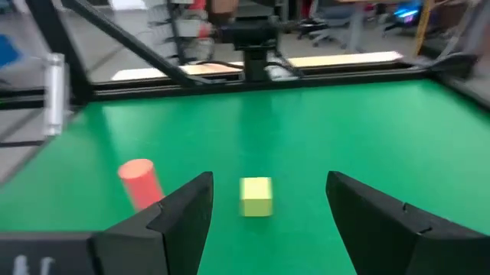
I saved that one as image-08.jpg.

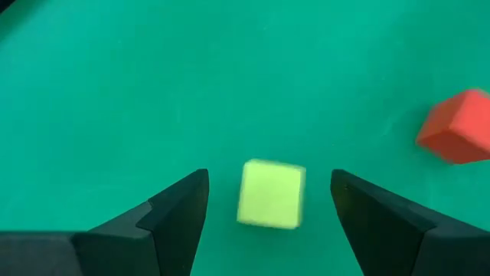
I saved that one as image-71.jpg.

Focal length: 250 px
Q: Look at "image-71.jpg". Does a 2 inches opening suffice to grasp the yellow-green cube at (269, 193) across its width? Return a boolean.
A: true
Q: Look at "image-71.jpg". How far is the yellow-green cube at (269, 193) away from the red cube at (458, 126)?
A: roughly 4.2 inches
